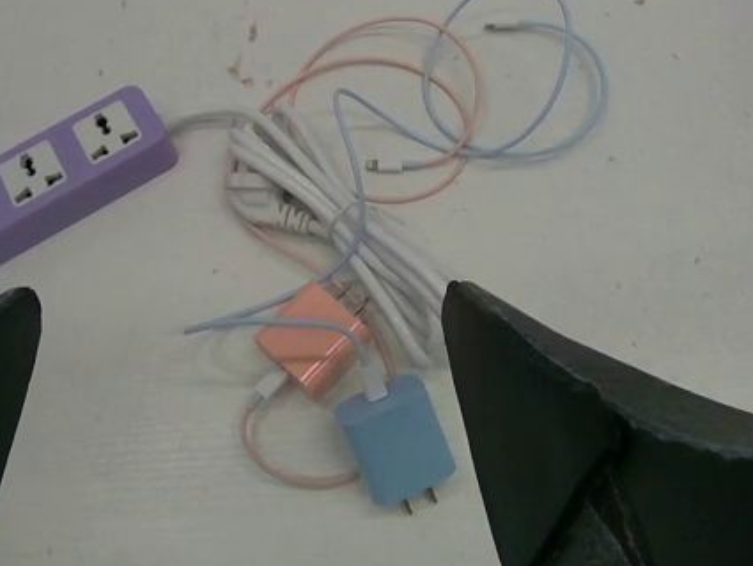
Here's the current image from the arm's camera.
Suppose the image is a map with north at the bottom. Is the purple power strip north of the blue charger? no
To slide the purple power strip away from the centre of the photo, which side of it should I push, left or right? right
Which way would a fan aimed from the purple power strip at the blue charger push the air, right or left as seen by the camera? right
